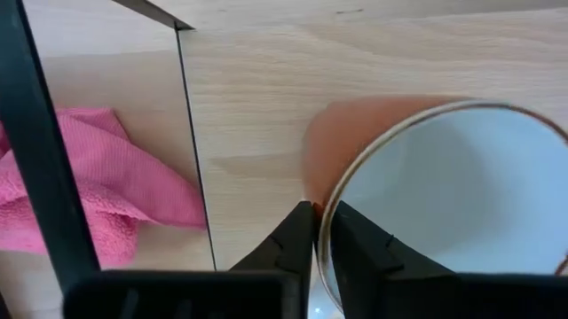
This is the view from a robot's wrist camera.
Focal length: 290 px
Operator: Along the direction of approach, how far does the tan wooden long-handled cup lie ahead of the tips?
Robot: Looking down the gripper's axis, the fingertips are behind the tan wooden long-handled cup by 0.5 inches.
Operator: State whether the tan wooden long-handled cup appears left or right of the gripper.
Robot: The tan wooden long-handled cup lies to the gripper's right.
